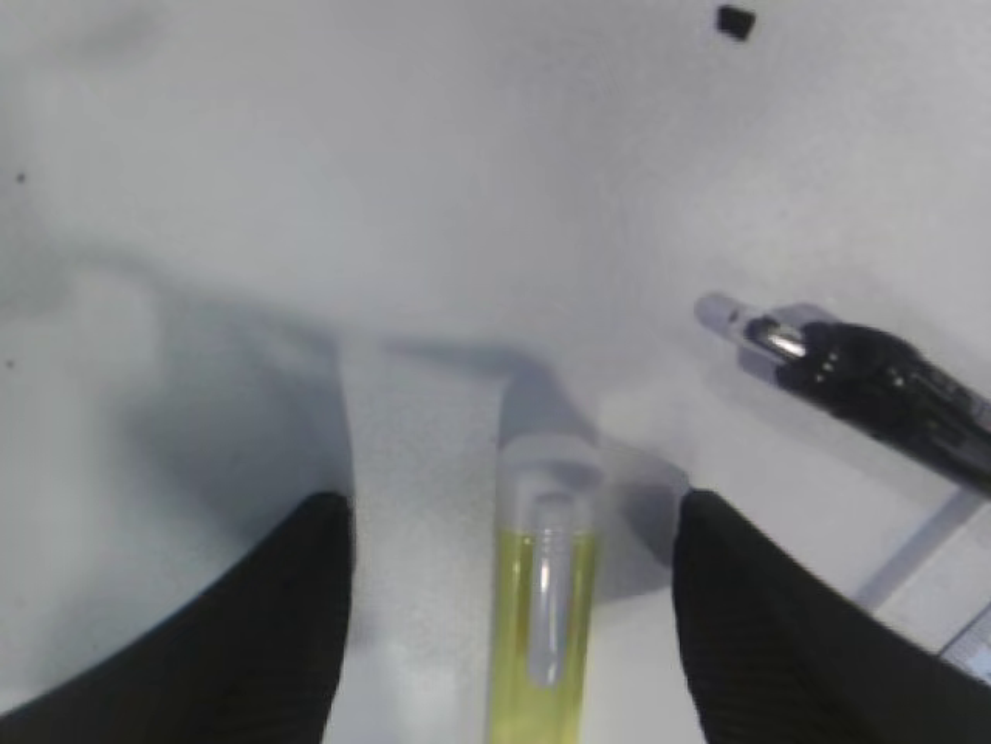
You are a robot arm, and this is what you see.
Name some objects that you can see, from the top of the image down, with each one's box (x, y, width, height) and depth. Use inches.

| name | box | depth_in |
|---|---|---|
| black pen | [698, 296, 293, 198] | 4.3 |
| yellow liquid vial | [488, 530, 110, 214] | 5.0 |

